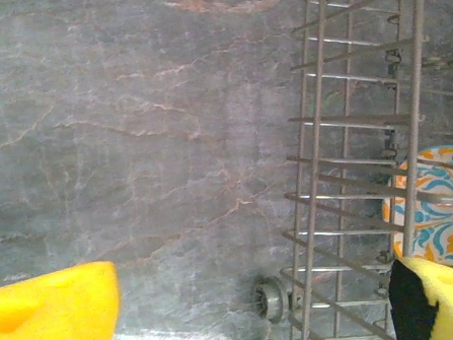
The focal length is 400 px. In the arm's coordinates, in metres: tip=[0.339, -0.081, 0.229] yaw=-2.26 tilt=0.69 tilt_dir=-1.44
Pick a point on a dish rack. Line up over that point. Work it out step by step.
Dish rack: pixel (401, 77)
Spot straight below the gripper: (107, 190)
Error right in the picture ~ 0.289 m
Error up in the picture ~ 0.098 m
Picture right, in the arm's axes = (cos(yaw), sin(yaw)) = (cos(-2.26), sin(-2.26)) = (-0.636, -0.772)
Picture up, in the arm's axes = (-sin(yaw), cos(yaw)) = (0.772, -0.636)
Move = error right * picture right + error up * picture up = 0.289 * (-0.636, -0.772) + 0.098 * (0.772, -0.636) = (-0.108, -0.285) m
Target = tip + move = (0.339, -0.081) + (-0.108, -0.285) = (0.231, -0.366) m
Distance to move = sqrt((-0.108)**2 + (-0.285)**2) = 0.305 m
Already lined up (within 0.02 m)? 0.305 >= 0.02, so no
